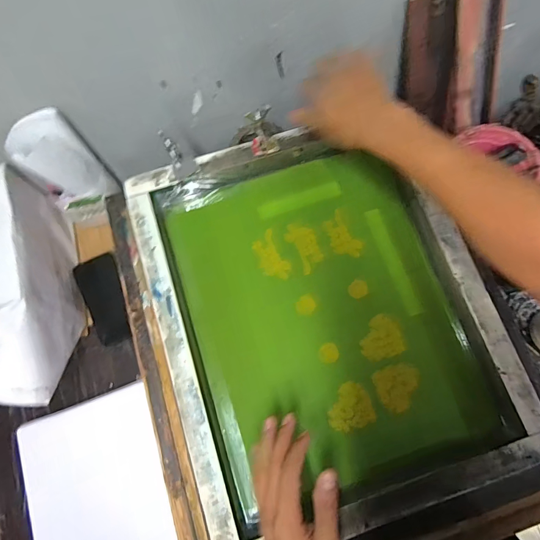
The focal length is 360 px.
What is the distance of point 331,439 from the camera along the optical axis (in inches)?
17.44

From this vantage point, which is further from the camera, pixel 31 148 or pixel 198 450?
pixel 31 148

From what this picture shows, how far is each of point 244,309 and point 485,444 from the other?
346mm

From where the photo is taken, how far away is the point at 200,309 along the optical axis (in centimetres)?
50.5

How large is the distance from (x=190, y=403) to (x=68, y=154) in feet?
1.358

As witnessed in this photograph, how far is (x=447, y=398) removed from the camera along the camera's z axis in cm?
44.5

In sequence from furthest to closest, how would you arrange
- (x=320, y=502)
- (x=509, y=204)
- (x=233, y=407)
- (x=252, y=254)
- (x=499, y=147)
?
(x=499, y=147), (x=252, y=254), (x=233, y=407), (x=320, y=502), (x=509, y=204)

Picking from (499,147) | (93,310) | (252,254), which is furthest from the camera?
(93,310)

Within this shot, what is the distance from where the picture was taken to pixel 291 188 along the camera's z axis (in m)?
0.555

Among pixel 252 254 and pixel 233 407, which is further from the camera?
pixel 252 254

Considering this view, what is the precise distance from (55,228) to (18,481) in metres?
0.420

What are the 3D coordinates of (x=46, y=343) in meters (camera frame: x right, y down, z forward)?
(-0.331, 0.111, 0.560)

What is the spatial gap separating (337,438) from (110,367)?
0.435 meters

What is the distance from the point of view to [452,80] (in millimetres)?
609

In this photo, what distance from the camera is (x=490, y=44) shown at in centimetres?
58.3

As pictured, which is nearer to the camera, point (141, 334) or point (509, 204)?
point (509, 204)

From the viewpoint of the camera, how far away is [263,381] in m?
0.469

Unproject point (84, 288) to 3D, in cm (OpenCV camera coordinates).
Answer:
(-33.1, 3.5, 67.5)

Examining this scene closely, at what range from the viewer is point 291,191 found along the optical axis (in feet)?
1.813

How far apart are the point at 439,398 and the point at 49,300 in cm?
59.1

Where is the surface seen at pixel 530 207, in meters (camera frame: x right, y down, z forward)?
(0.204, -0.049, 0.274)

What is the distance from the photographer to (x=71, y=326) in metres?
0.626

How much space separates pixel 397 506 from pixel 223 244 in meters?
0.396
